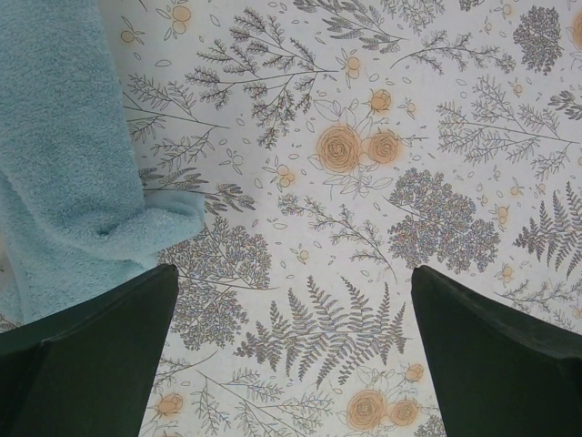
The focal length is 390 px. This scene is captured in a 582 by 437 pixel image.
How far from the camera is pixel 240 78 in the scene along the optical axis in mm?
303

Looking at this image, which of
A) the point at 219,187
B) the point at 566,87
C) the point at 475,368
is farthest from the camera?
the point at 566,87

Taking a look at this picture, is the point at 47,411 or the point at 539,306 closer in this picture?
the point at 47,411

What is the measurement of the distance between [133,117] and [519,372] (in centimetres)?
28.5

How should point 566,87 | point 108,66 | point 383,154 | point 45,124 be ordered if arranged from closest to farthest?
point 45,124
point 108,66
point 383,154
point 566,87

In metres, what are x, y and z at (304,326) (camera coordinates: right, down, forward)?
(0.011, 0.092, 0.334)

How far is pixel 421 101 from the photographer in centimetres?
34.2

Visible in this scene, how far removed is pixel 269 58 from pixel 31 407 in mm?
287

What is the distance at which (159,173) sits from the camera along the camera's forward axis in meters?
0.295

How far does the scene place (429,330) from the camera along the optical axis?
12.9 centimetres

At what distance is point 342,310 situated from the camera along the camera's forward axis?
34.1cm

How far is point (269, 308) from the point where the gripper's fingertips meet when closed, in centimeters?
18.5

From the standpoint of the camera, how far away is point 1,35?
200 millimetres

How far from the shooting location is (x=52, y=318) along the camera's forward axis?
0.092 metres

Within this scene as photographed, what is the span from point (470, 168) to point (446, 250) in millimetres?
79

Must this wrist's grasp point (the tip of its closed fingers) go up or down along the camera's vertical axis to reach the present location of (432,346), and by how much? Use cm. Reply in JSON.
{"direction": "down", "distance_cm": 2.1}

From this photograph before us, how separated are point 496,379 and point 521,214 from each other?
34.8 centimetres

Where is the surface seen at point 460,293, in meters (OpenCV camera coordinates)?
(0.048, 0.021, 0.109)

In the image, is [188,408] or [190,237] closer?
[190,237]

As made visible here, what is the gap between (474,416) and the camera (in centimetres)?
9.6

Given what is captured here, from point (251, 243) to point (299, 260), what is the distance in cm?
4.3

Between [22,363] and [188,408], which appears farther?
[188,408]

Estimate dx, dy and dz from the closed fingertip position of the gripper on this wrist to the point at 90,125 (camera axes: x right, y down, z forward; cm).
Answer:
(-11.6, -7.4, 7.6)

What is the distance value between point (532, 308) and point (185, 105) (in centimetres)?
38.5

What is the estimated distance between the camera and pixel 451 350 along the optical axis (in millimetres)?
110

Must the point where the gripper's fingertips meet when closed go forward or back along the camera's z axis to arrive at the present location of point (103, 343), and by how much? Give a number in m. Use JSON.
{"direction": "back", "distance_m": 0.054}

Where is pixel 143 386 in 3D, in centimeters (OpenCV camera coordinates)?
(-4.5, 5.1, 12.0)
